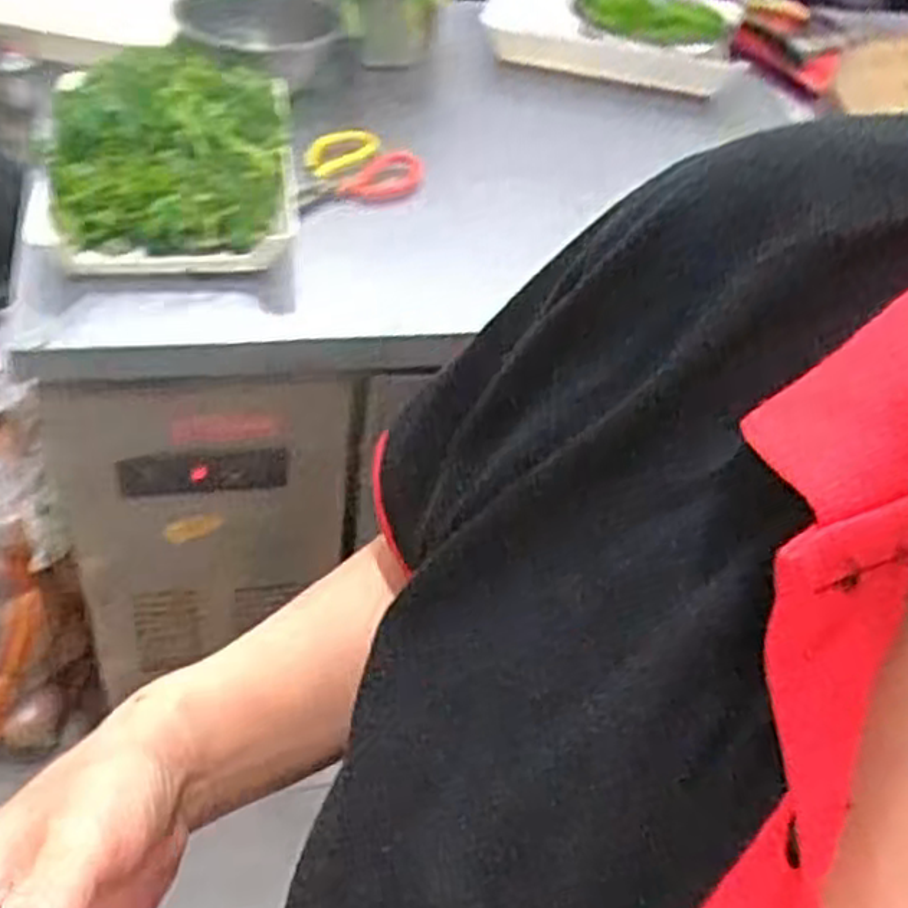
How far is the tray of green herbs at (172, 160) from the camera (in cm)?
102.8
